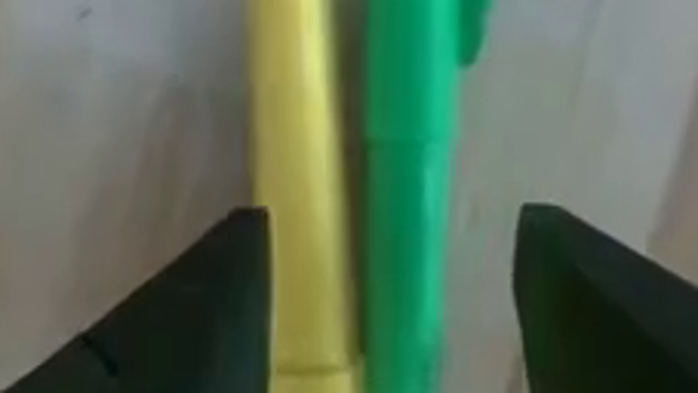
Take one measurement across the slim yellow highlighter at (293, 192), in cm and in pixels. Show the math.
True size ≈ 1.1 cm
Edge pixels: (254, 194), (346, 191)
Size in pixels = sqrt((346 - 254)^2 + (194 - 191)^2) = 92 px
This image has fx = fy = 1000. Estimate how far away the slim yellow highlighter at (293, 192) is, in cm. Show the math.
Distance from the camera = focal length * true size / size in pixels = 1000 * 1.1 / 92 = 12.0 cm
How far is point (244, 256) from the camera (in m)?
0.092
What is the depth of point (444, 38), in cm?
12.1
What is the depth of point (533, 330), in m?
0.108
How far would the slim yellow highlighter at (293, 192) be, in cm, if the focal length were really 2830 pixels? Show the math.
Distance from the camera = focal length * true size / size in pixels = 2830 * 1.1 / 92 = 33.8 cm
